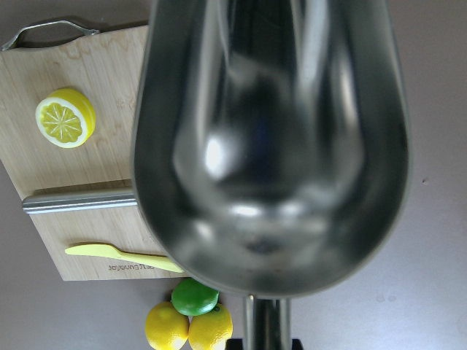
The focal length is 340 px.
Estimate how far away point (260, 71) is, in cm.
11.4
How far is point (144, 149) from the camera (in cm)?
11.0
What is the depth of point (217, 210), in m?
0.110
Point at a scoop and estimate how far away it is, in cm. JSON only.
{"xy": [271, 154], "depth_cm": 11.2}
